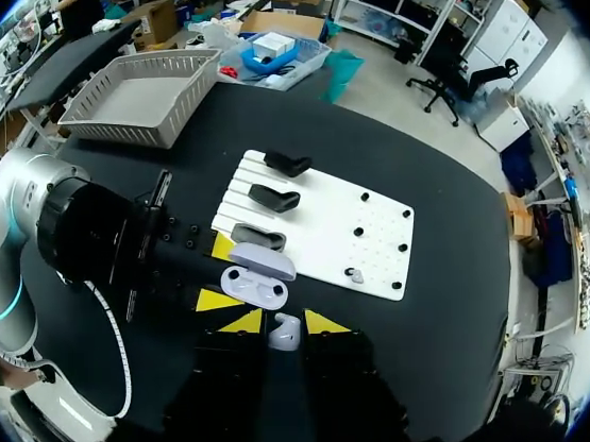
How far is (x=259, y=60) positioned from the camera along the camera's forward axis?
0.586m

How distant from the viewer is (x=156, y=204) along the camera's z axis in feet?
0.521

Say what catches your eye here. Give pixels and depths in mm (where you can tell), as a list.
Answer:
- open case (256, 288): 154 mm
- pale earbud (283, 336)

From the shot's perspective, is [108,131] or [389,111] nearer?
[108,131]

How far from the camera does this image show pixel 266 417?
22.3cm

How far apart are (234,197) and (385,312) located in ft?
0.924

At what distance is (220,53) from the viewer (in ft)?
1.130

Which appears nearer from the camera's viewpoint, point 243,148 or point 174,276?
point 174,276

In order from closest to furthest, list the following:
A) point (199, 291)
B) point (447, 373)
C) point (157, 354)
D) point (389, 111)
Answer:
point (199, 291) < point (157, 354) < point (447, 373) < point (389, 111)

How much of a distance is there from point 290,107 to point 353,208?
0.774ft

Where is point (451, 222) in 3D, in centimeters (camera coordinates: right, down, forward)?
(31.3, 0.1, 37.0)

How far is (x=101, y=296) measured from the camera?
0.234m

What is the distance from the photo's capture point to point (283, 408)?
23.2 centimetres

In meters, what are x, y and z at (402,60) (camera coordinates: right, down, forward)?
(1.343, -1.985, 1.998)

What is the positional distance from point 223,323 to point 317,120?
0.380 m

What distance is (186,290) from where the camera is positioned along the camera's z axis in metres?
0.150

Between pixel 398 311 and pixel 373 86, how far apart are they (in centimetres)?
202.6

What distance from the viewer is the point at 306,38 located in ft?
1.902
